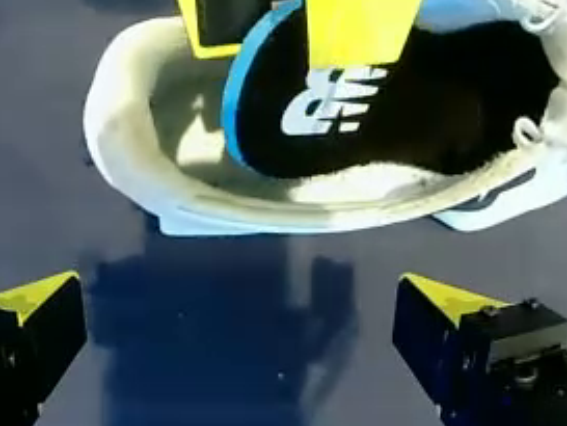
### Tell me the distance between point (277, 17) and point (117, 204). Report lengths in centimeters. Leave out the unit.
14.9

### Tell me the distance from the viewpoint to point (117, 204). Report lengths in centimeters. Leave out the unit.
20.7

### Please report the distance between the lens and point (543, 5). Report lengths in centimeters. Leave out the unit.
11.5

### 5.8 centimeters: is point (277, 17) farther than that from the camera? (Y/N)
Y

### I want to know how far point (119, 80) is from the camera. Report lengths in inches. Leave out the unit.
3.5

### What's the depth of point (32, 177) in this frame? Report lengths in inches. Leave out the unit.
7.9

